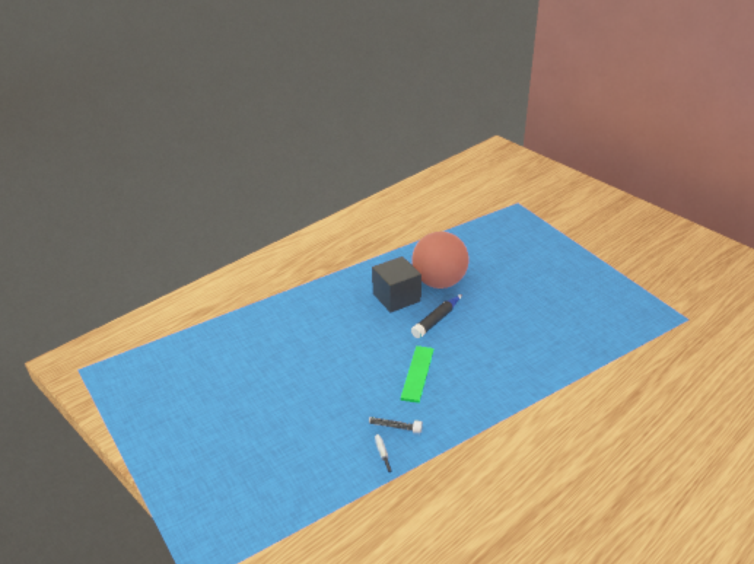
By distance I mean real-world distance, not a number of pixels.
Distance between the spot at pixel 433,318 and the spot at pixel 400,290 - 5.3 centimeters
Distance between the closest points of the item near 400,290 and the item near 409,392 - 7.0 centimeters
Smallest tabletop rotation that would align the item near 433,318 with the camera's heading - 41°
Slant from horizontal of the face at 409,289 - 90°
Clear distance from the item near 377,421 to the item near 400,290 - 17.7 centimeters
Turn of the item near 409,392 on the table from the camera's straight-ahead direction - 15°
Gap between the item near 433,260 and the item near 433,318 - 1.5 centimeters
